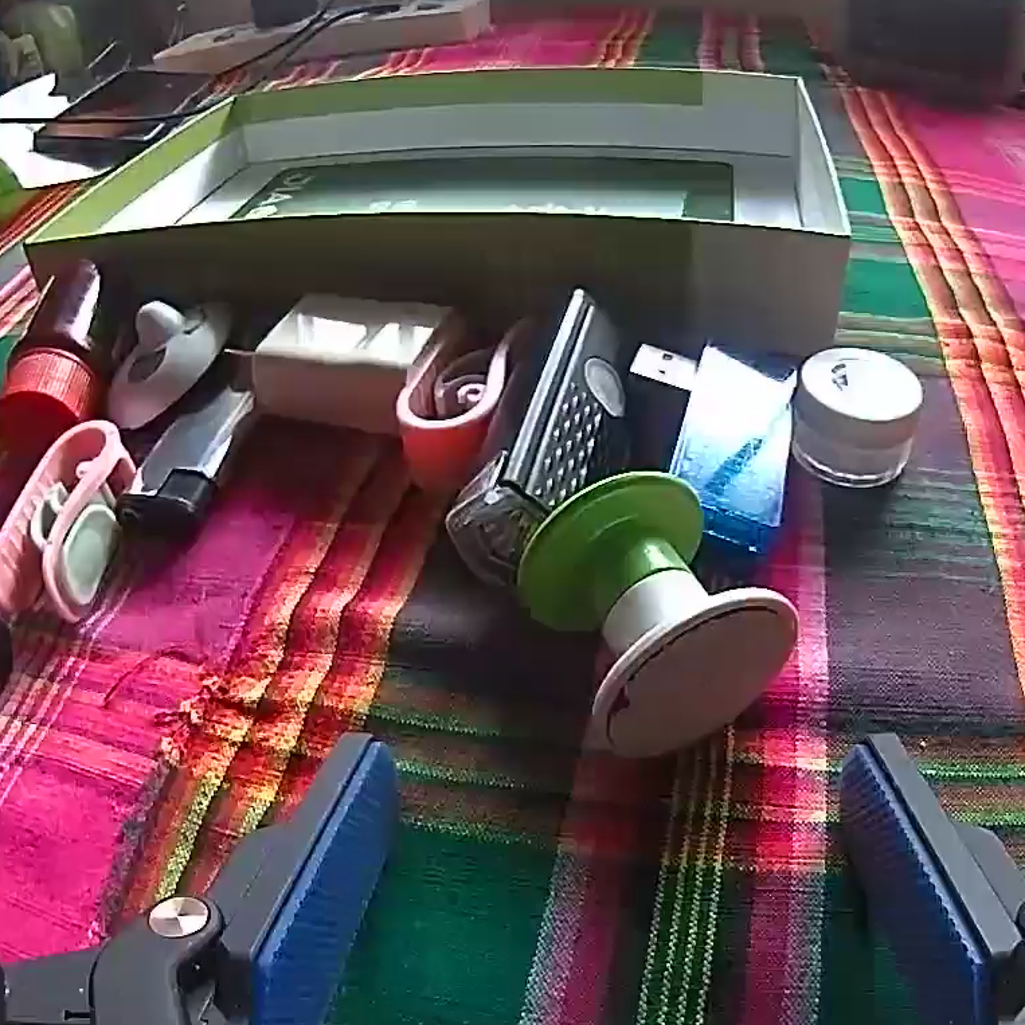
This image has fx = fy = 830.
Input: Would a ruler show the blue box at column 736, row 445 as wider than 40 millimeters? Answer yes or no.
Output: No
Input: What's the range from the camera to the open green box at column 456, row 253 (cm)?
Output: It's about 19.2 centimeters away.
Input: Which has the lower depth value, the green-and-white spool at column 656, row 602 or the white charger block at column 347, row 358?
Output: The green-and-white spool is nearer.
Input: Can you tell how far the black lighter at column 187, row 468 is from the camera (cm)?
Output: About 16.4 centimeters from the camera.
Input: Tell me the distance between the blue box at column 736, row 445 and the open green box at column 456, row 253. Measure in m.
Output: roughly 0.088 meters
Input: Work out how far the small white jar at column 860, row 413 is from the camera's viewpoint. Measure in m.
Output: That's 0.160 meters.
